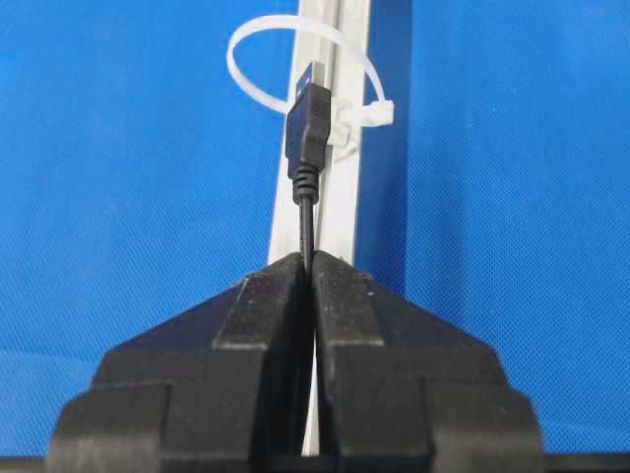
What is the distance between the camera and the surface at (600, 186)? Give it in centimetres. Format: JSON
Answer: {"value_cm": 26.4}
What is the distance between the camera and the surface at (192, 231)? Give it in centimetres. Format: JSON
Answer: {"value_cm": 24.5}
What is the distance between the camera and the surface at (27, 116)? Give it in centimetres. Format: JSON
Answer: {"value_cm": 26.3}
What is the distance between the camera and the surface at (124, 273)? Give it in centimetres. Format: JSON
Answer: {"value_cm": 23.6}
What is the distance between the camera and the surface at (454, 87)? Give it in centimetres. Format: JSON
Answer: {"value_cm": 28.2}
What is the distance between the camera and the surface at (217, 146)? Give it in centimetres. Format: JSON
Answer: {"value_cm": 26.3}
